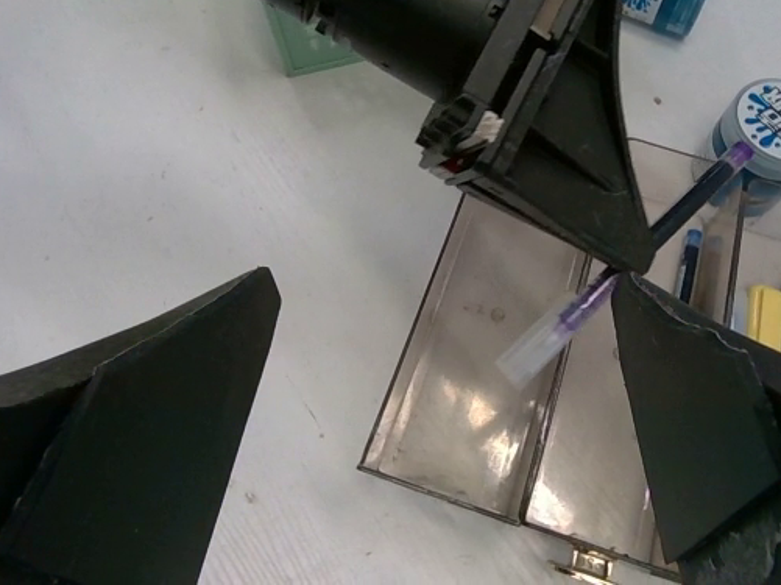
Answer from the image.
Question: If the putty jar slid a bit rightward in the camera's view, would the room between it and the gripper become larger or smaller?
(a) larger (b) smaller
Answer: a

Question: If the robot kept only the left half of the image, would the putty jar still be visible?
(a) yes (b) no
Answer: b

